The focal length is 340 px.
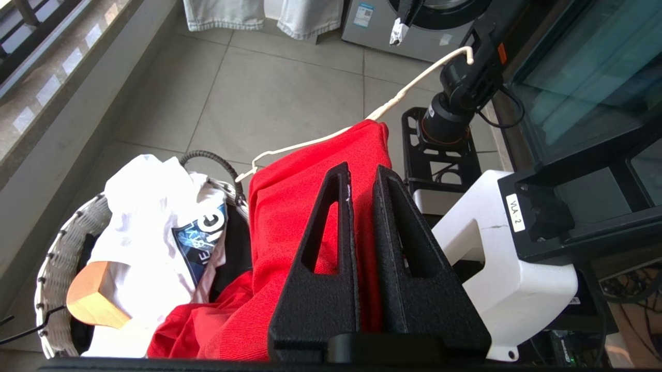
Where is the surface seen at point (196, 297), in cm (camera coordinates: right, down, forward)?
(-21.8, 17.7, 54.8)

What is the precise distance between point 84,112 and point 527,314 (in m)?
1.114

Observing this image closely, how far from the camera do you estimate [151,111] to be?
1.174 meters

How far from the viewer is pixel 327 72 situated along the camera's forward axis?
57.26 inches

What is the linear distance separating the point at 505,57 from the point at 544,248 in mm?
347

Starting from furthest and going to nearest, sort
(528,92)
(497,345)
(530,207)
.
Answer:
(528,92), (497,345), (530,207)

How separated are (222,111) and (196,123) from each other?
103 millimetres

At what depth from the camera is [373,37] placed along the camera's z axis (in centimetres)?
152.4

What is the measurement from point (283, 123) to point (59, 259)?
0.836m

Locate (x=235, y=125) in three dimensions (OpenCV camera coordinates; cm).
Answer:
(-33.9, -23.2, 121.1)

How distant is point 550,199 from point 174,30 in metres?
1.566

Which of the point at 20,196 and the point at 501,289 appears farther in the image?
the point at 20,196

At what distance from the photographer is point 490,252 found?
1.153 ft

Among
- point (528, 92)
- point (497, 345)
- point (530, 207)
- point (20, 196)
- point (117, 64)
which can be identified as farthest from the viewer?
point (528, 92)

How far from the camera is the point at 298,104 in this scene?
1.326m

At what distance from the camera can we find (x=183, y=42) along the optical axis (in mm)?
1400

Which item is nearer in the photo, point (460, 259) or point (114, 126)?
point (460, 259)

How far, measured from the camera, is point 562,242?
27.8 centimetres

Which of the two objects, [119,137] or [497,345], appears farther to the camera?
[119,137]

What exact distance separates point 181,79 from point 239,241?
913mm

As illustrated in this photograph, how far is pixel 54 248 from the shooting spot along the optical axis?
1.785 ft

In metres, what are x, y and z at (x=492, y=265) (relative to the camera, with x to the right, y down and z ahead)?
(0.167, 0.079, 0.344)

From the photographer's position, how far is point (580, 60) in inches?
54.61
